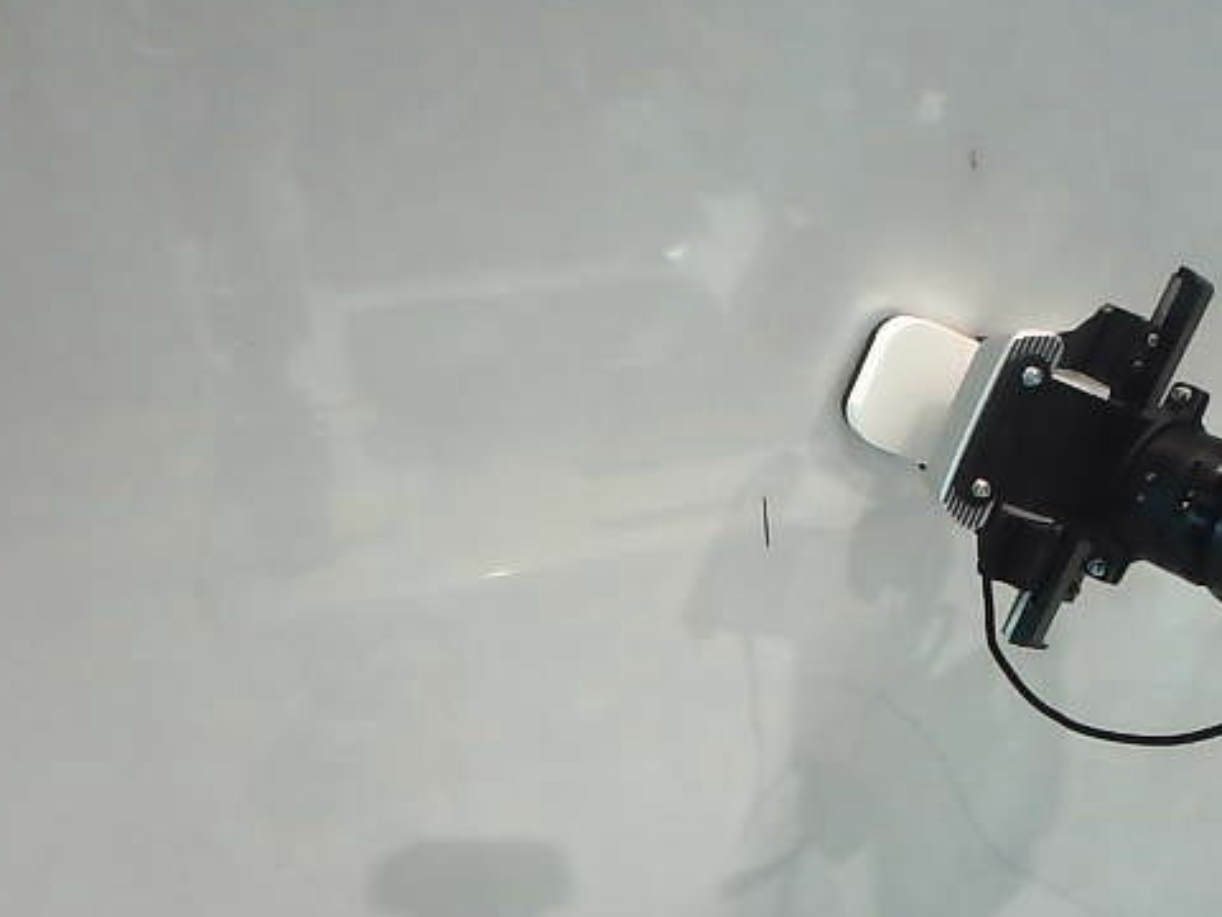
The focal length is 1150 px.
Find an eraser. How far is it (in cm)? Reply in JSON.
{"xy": [912, 383], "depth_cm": 53.4}
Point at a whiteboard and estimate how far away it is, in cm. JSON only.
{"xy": [273, 327], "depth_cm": 44.2}
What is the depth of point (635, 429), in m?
0.51
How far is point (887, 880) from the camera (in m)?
0.68
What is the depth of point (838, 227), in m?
0.50
